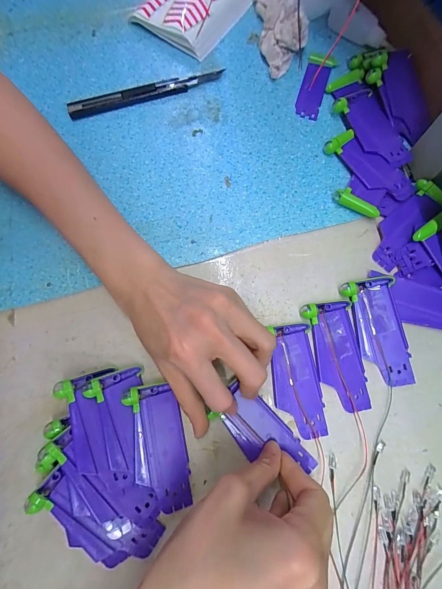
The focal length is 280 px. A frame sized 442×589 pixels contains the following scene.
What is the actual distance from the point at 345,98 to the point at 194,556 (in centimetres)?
37.5

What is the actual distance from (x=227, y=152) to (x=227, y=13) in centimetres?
17.3

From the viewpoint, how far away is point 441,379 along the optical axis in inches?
8.84

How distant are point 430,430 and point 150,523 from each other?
225 mm

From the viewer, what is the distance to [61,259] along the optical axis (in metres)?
0.263

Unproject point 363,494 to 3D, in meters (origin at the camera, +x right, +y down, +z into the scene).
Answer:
(0.109, 0.150, 0.210)

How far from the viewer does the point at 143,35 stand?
316 millimetres

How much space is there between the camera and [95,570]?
210 millimetres

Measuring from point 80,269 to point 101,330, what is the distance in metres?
0.059

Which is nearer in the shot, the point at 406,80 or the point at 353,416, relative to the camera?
the point at 353,416

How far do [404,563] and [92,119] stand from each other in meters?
0.462

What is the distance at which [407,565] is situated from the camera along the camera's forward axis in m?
0.195

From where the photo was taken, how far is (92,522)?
0.208m

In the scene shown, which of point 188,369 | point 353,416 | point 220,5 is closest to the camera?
point 188,369

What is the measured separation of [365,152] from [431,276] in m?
0.132

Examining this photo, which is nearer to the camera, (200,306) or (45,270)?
(200,306)

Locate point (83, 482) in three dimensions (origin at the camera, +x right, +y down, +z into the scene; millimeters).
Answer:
(-95, 132, 210)

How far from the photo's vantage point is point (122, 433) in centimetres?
22.1

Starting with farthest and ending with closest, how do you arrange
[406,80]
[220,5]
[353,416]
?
[220,5]
[406,80]
[353,416]

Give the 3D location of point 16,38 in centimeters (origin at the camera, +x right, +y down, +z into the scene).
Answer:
(-22.3, -28.3, 32.3)

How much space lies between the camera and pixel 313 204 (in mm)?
265

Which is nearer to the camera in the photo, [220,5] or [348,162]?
[348,162]

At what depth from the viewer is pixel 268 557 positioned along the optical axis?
0.454 ft
